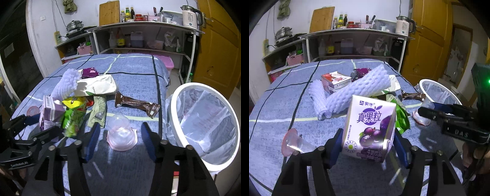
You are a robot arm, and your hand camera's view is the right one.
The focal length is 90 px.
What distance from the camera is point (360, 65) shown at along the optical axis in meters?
0.369

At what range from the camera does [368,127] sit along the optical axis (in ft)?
0.326

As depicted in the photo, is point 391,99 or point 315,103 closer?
point 315,103

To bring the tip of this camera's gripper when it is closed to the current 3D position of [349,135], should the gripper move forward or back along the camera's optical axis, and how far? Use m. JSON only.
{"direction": "back", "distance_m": 0.032}

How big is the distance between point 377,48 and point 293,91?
109.5cm

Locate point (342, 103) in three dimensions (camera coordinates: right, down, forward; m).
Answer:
(-0.039, -0.002, 0.141)

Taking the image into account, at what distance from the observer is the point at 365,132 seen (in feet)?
0.321

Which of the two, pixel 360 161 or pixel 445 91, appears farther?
pixel 445 91

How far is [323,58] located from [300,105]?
117.4 centimetres

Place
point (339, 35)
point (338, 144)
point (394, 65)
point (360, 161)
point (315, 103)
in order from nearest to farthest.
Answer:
point (338, 144) → point (360, 161) → point (315, 103) → point (339, 35) → point (394, 65)

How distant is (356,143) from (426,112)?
0.397 ft

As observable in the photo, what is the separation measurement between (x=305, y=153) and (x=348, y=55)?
1.179m

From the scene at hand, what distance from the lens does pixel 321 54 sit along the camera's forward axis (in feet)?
3.115

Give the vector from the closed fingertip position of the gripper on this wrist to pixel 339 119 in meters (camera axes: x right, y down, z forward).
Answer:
(-0.052, -0.010, 0.029)

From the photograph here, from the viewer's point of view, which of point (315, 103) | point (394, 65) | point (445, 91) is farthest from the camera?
point (394, 65)

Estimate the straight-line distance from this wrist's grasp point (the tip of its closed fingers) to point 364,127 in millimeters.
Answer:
33

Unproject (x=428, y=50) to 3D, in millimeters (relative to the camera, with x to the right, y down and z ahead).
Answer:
(855, -772, 926)

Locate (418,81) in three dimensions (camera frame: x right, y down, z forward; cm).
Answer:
(77.8, -37.7, 127.0)

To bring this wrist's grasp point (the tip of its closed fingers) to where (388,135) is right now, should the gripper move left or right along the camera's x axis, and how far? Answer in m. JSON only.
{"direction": "right", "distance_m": 0.021}

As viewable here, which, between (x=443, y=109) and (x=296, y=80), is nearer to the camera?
(x=443, y=109)

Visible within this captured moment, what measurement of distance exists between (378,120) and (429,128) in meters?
0.134

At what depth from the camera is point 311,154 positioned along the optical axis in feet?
0.214

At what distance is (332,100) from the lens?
140mm

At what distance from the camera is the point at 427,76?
48.42 inches

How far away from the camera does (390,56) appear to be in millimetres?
1127

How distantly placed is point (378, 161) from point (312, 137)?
109 millimetres

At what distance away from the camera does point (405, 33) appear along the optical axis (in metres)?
0.670
